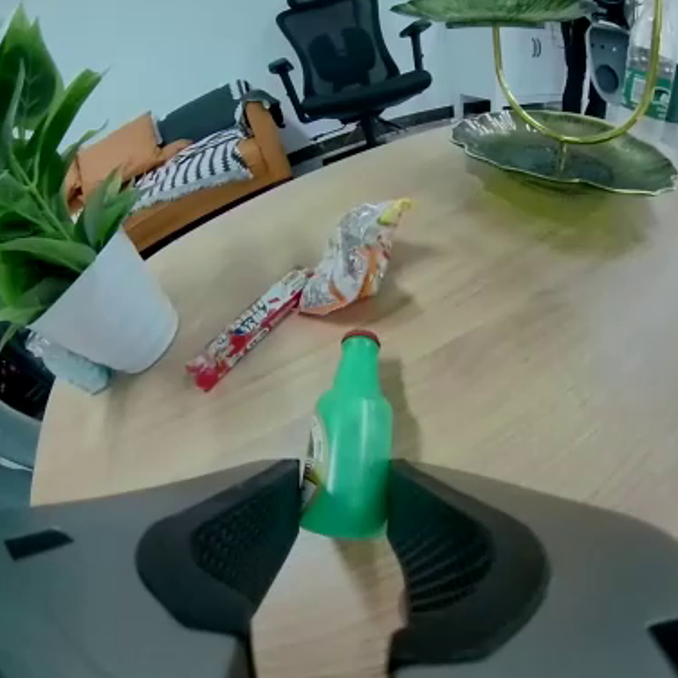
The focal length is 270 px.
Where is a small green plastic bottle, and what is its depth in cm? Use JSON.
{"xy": [348, 457], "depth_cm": 9.9}
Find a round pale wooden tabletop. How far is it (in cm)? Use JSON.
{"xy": [583, 305], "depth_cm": 14.4}
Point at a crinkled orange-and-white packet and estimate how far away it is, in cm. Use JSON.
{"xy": [352, 265], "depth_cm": 16.4}
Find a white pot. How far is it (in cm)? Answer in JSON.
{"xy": [105, 305], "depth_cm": 15.4}
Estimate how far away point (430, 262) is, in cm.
19.8
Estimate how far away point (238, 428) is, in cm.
15.7
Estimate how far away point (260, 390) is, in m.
0.17
